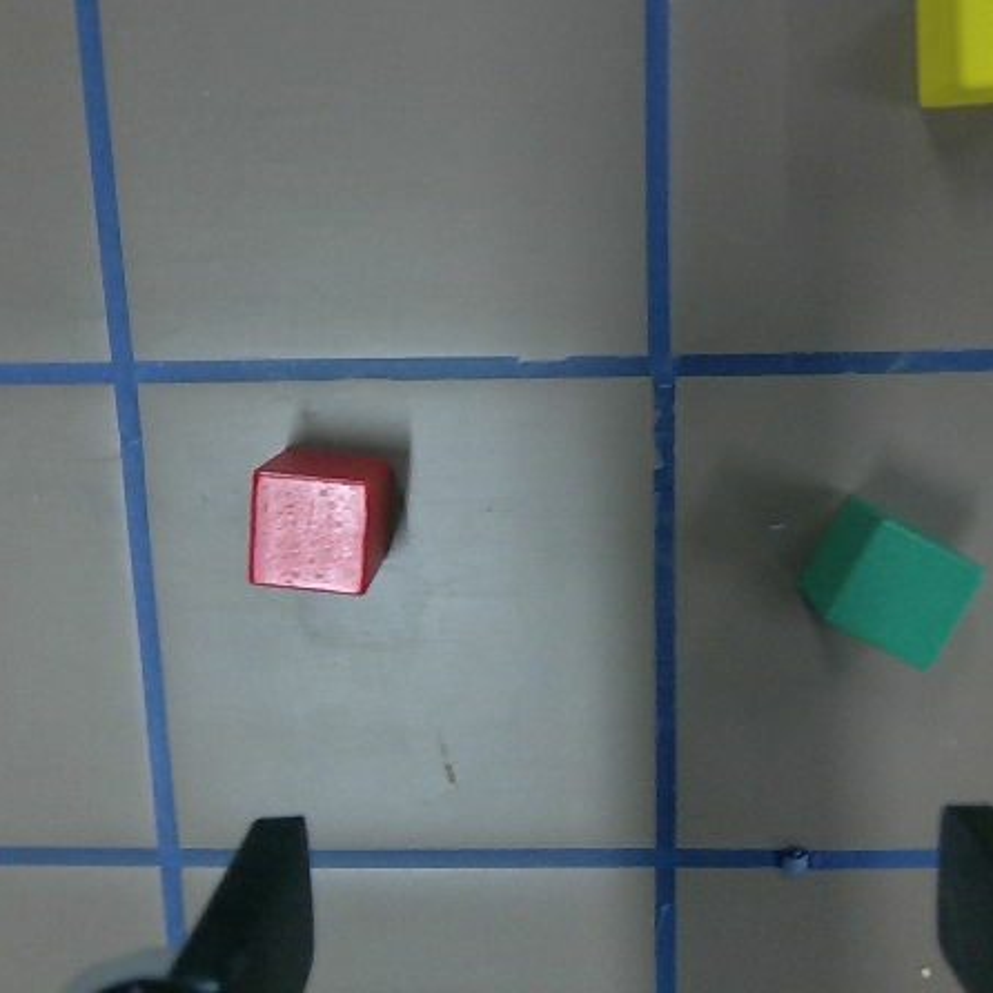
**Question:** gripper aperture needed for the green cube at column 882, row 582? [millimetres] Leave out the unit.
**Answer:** 63

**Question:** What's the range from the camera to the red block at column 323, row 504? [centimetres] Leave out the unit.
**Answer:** 42.8

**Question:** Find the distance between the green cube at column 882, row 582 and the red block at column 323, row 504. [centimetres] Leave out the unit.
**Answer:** 23.1

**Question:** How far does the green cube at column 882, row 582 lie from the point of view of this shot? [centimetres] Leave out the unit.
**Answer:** 42.7

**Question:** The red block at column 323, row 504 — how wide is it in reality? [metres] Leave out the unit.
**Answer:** 0.061

